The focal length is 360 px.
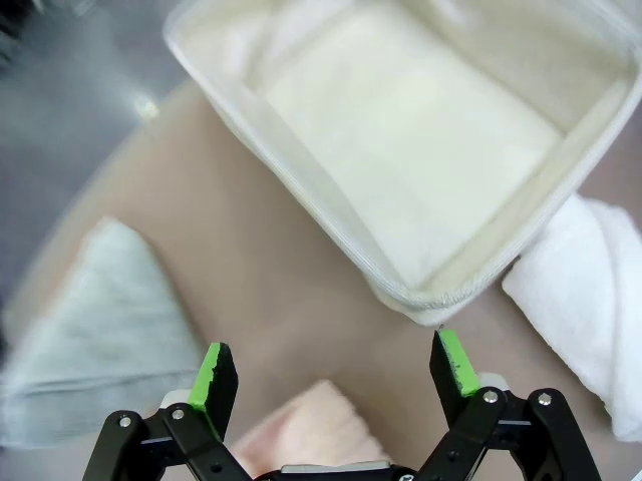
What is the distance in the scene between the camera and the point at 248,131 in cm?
19.9

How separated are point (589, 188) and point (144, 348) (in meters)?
0.395

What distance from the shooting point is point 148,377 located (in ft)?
0.783

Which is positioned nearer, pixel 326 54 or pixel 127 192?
pixel 326 54

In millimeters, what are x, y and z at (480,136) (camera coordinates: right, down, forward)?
(140, -94, 285)

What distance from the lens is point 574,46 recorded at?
17.9cm

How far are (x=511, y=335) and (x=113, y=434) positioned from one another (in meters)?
0.280

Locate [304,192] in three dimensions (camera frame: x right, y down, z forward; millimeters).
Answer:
(-8, -26, 178)

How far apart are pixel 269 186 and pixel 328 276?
10.0 centimetres

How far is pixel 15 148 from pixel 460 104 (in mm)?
2956

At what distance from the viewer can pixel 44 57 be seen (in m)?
2.097

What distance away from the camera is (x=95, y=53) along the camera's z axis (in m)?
1.847

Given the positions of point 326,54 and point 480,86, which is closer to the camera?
point 480,86

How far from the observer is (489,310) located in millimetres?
269

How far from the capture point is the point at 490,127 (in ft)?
0.930

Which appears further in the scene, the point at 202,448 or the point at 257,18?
the point at 257,18

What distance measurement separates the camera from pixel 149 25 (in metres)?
1.740
